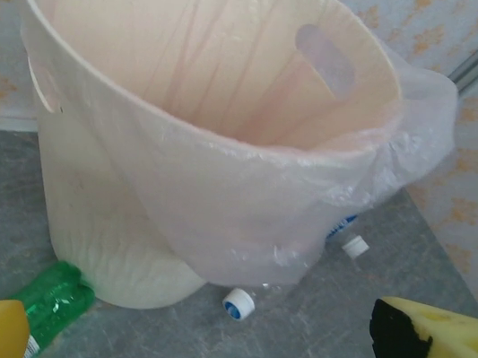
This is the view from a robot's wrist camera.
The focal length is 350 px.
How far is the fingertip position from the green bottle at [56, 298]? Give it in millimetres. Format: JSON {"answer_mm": 272}
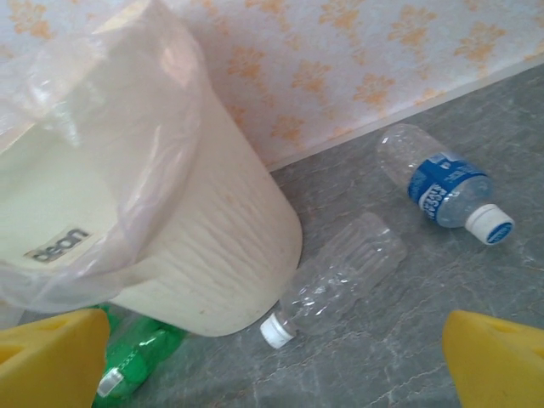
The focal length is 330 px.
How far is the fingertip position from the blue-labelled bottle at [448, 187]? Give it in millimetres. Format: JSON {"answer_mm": 263}
